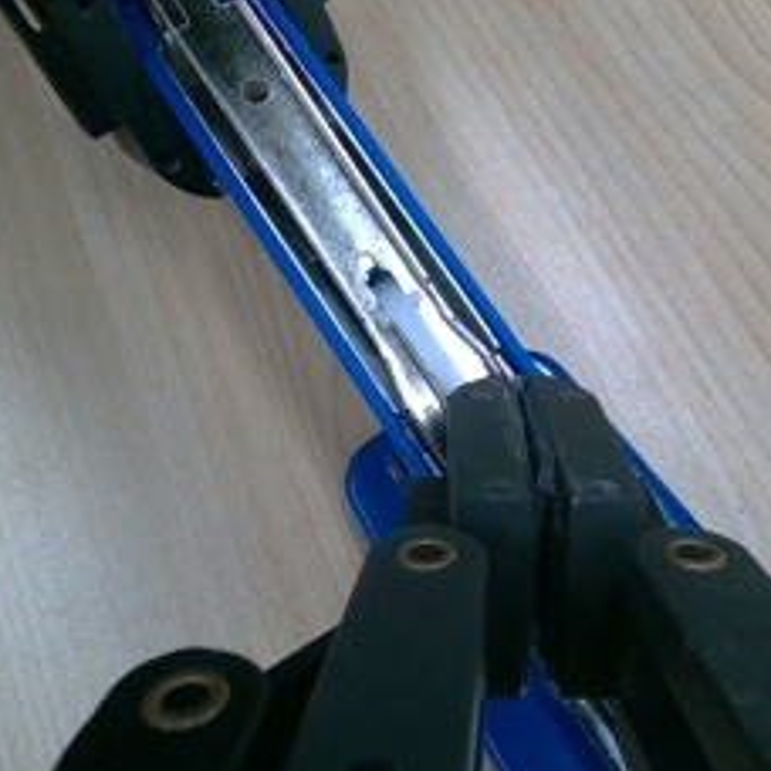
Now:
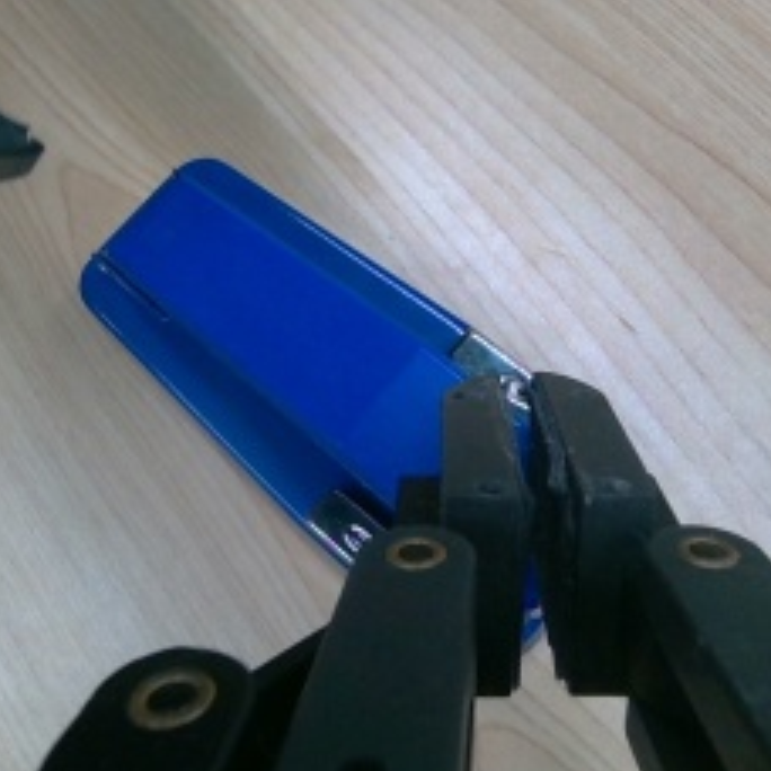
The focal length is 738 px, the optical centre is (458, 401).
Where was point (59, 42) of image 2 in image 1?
hidden
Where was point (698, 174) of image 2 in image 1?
out of view
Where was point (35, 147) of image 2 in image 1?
moved
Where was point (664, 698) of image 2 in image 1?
on the gripper
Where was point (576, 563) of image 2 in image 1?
on the gripper
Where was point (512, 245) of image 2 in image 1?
out of view
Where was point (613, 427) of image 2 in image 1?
on the gripper
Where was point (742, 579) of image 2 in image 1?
on the gripper
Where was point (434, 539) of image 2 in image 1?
on the gripper
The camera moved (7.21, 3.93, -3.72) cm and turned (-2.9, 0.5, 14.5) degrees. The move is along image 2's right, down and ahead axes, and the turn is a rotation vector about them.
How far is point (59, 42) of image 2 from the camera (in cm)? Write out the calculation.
In image 1: hidden, so can't triangulate
Estimated depth: about 20.5 cm
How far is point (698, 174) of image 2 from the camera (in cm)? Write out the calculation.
In image 1: out of view, so can't triangulate
Estimated depth: about 17.7 cm
